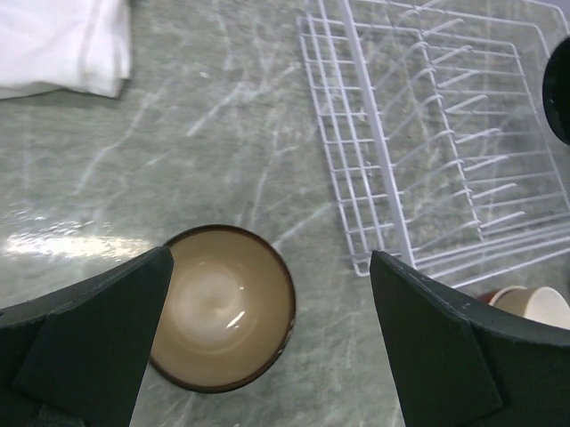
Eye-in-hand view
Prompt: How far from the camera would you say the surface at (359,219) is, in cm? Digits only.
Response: 36.6

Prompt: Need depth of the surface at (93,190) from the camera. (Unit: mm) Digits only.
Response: 277

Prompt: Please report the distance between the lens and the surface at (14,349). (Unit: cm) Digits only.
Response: 6.4

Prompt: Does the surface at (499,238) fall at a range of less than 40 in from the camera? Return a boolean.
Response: true

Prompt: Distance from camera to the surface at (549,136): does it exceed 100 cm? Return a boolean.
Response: false

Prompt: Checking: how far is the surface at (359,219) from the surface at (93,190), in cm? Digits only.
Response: 24.9

